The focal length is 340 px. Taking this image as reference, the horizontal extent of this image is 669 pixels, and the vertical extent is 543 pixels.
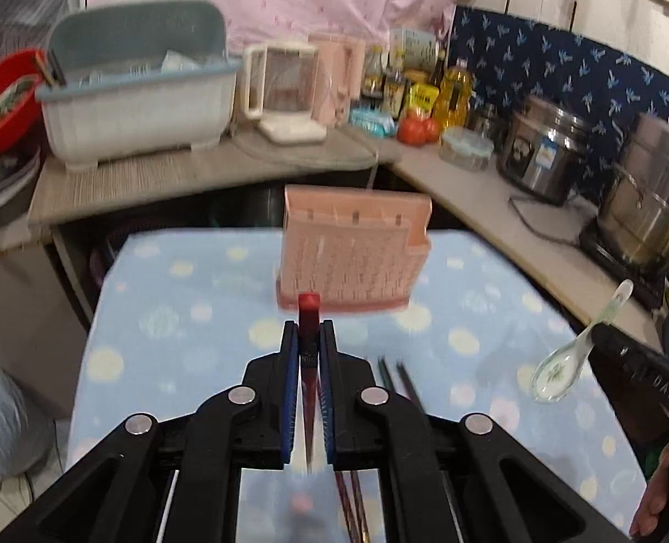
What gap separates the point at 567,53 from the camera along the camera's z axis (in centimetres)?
71.5

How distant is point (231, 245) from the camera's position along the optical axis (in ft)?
1.655

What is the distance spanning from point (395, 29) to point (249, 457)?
1311mm

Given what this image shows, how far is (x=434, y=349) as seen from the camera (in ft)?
1.376

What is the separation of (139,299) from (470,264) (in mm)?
535

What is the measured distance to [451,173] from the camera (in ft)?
2.614

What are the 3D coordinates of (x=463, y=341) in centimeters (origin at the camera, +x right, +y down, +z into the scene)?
(17.7, 9.8, 43.5)

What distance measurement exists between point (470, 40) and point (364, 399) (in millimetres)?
1401

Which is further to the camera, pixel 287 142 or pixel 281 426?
pixel 287 142

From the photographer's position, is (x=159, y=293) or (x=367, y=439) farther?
(x=159, y=293)

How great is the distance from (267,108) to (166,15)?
32.5 centimetres

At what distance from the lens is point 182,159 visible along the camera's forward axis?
56.9cm

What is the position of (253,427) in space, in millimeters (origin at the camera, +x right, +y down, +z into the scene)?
(-18, 36, 69)

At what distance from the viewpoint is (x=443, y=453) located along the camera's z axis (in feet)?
0.204

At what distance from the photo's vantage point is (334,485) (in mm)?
273

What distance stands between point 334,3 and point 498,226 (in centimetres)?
77.4

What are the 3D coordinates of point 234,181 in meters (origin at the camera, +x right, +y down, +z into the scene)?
(-0.176, -0.159, 0.563)

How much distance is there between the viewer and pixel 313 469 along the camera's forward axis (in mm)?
282

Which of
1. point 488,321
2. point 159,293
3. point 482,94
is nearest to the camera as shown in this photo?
point 159,293

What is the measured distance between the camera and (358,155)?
71.0 centimetres

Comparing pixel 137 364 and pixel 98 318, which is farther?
pixel 98 318

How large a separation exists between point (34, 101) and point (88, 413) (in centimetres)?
60.5

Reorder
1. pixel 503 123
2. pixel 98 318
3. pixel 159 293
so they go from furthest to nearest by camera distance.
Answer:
pixel 503 123 → pixel 159 293 → pixel 98 318
